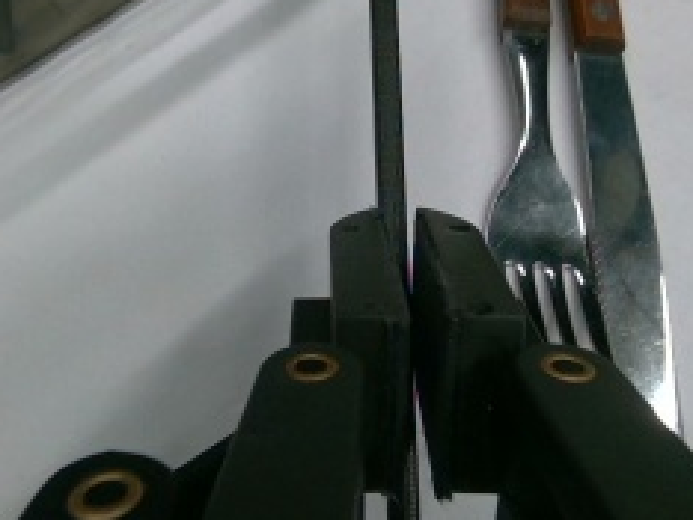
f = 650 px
Is the fork located at (533, 203) nearer the camera than the spot at pixel (16, 378), or is it the reverse?

The spot at pixel (16, 378)

Tell me the distance from the camera to the spot at pixel (420, 63).

16.6 cm

Depth comparison between the thin black chopstick located at (385, 46) and the spot at pixel (557, 31): which is farther?

The spot at pixel (557, 31)

distance from camera to the spot at pixel (99, 99)?

15.6 cm

What distance is the spot at pixel (358, 120) from the camera at?

15.8 cm

Less than 6 cm from the camera: is that where the spot at pixel (664, 301) is? Reply YES or NO.

NO

How far off is the spot at pixel (614, 298) from whoever took this picture?

14.2 cm

